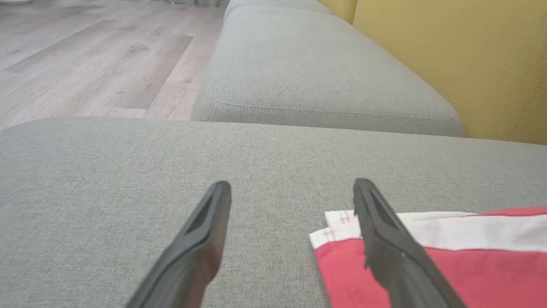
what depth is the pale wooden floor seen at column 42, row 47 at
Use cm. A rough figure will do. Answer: ~176 centimeters
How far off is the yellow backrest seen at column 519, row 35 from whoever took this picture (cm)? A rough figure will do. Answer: ~56 centimeters
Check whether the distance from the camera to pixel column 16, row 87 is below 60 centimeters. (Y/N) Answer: N
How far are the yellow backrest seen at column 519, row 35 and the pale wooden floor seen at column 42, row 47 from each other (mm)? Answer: ~2148 millimeters
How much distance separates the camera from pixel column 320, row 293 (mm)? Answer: ~206 millimeters
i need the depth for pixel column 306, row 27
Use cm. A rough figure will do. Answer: ~102 centimeters
